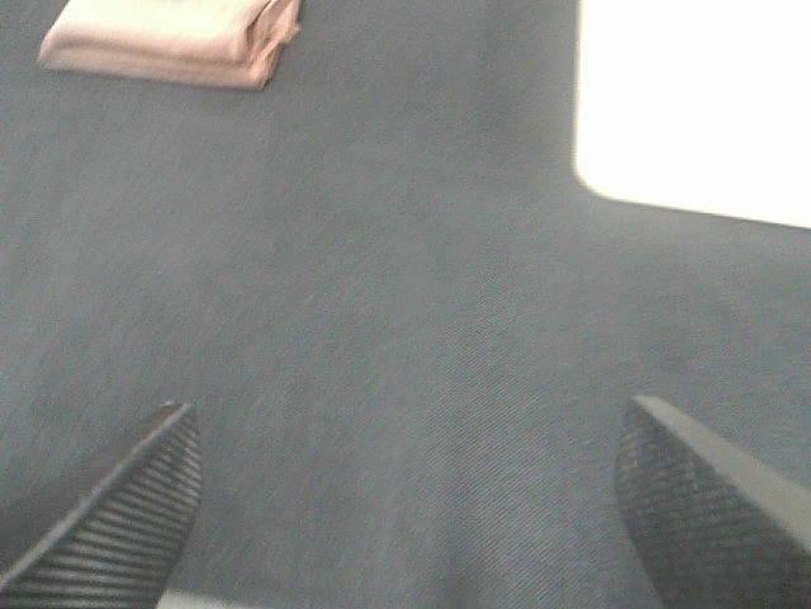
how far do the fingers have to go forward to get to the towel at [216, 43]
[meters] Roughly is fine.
0.41 metres.
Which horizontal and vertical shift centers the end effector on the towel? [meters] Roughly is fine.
0.13 metres to the left, then 0.07 metres up.
